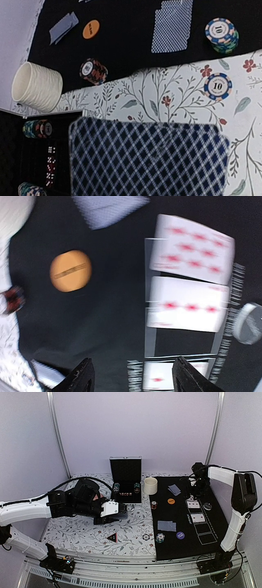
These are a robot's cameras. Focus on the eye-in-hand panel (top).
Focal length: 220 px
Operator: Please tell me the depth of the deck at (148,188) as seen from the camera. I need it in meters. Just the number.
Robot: 0.05
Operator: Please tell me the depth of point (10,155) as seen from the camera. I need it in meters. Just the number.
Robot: 0.43
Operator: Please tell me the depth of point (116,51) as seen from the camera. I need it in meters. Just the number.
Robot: 0.40
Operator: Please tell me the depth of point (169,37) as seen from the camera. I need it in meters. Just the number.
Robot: 0.34
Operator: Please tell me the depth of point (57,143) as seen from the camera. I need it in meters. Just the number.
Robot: 0.41
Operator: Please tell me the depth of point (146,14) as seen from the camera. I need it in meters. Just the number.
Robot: 0.39
